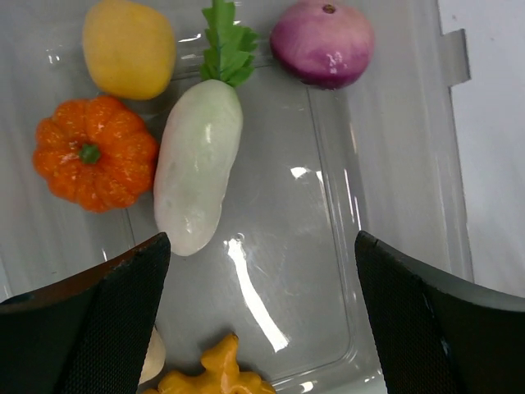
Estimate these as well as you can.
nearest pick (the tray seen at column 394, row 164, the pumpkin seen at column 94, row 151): the pumpkin
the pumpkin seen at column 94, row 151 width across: 3.0 in
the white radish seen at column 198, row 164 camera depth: 8.7 in
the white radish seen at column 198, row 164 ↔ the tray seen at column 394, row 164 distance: 7.6 in
